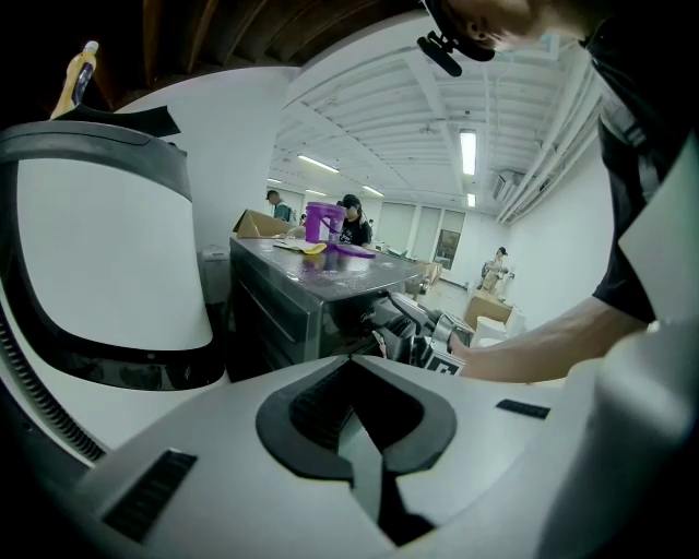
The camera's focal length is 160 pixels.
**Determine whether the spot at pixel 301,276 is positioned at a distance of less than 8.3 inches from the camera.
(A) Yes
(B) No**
B

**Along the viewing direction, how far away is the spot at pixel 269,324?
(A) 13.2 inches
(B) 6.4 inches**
A

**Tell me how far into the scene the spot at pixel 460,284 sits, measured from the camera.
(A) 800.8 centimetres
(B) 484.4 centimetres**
B

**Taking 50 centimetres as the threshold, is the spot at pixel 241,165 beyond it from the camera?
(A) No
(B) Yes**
B

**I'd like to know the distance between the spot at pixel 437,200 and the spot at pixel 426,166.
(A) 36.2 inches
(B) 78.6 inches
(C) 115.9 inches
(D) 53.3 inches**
B

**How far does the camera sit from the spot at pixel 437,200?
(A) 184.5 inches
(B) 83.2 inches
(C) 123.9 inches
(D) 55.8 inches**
A

